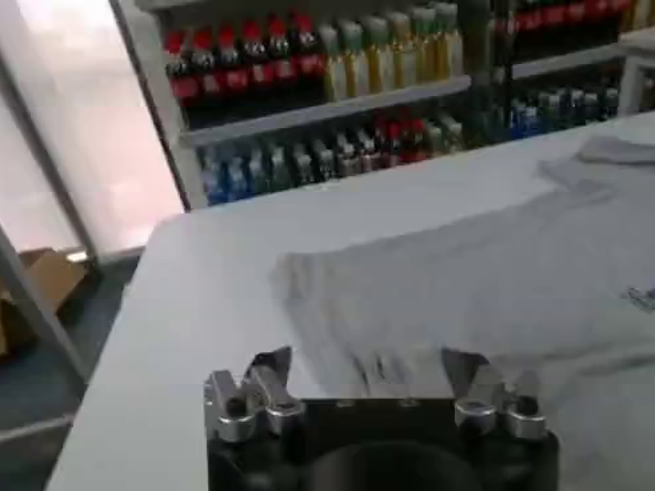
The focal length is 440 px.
The estimated depth of the table seen at [207, 294] from the camera is 45 cm.
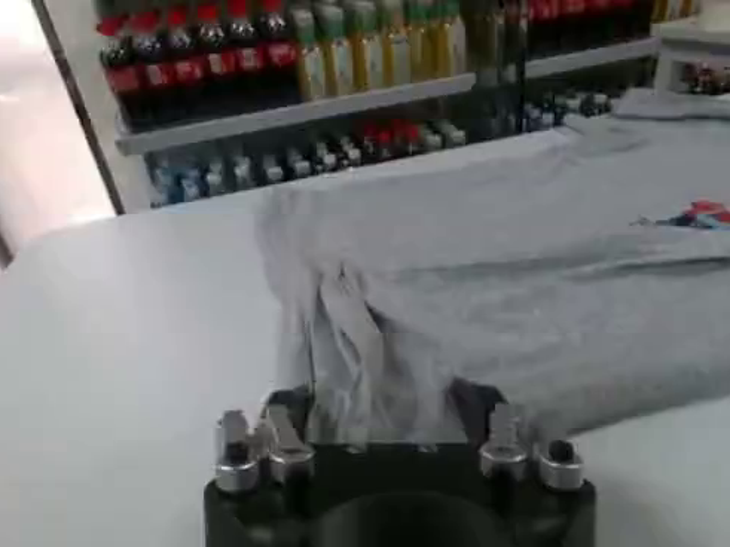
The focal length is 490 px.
The estimated depth of the shirt seen at [576, 299] from the camera is 27 cm.
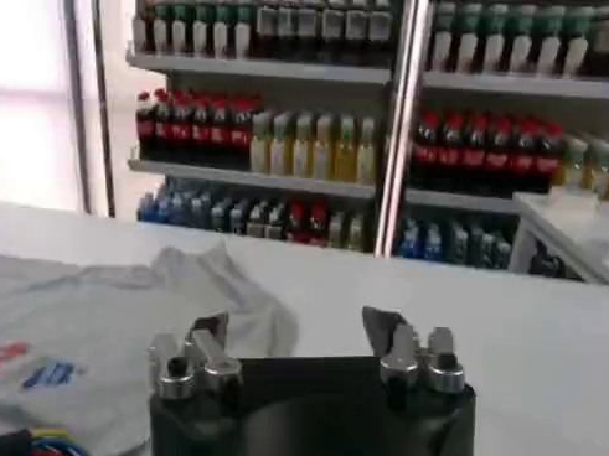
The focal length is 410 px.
The estimated depth of the shirt seen at [48, 322] from the camera is 41 cm.
